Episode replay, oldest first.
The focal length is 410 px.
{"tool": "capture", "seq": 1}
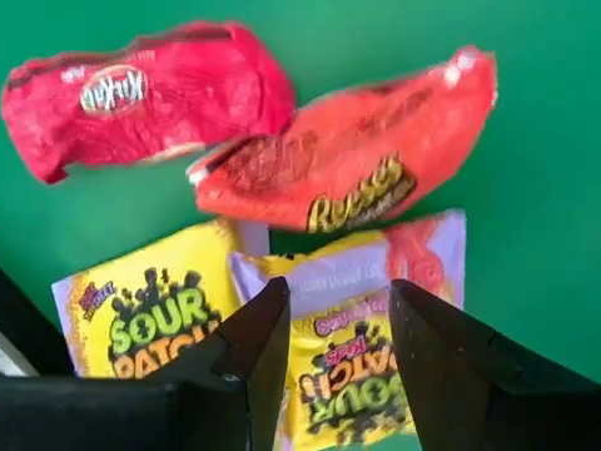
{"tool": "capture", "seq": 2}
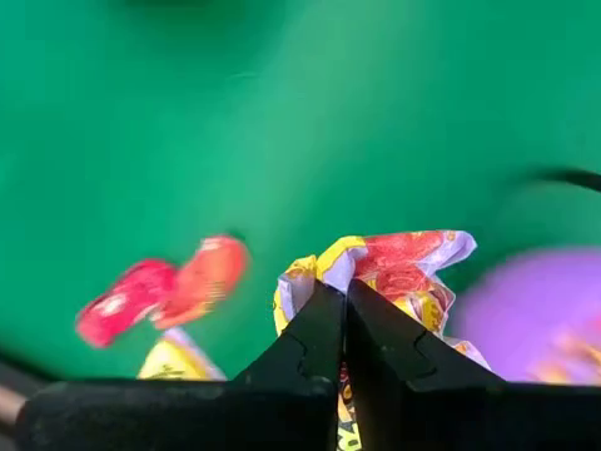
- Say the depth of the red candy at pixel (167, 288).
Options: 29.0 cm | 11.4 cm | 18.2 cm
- 29.0 cm
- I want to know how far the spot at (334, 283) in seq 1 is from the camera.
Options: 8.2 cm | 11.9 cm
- 11.9 cm
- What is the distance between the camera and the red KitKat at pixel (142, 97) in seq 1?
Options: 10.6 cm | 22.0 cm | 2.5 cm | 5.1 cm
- 10.6 cm
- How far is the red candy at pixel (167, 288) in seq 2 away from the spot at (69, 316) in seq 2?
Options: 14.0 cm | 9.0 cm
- 9.0 cm
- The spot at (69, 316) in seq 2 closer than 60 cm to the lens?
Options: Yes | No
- Yes
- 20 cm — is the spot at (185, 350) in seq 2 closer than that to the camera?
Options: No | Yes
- No
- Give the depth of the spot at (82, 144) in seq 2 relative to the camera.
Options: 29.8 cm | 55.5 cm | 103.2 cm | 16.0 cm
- 29.8 cm
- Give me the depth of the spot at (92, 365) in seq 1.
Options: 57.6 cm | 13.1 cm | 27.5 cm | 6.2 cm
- 13.1 cm
